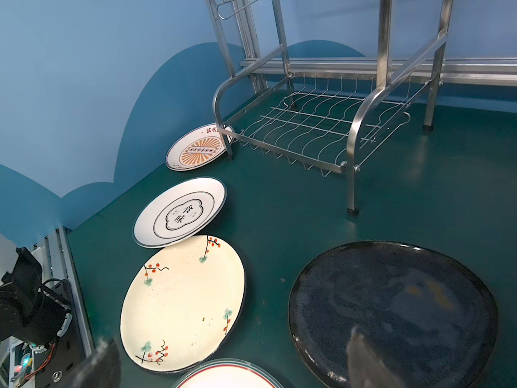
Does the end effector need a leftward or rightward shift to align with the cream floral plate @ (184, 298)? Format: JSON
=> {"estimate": "left"}
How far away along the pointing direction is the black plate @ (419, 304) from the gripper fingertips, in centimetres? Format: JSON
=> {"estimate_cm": 13.2}
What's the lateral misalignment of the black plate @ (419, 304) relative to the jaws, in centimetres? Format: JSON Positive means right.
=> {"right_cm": 20.6}
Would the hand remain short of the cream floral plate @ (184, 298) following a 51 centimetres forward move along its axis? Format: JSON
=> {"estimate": false}
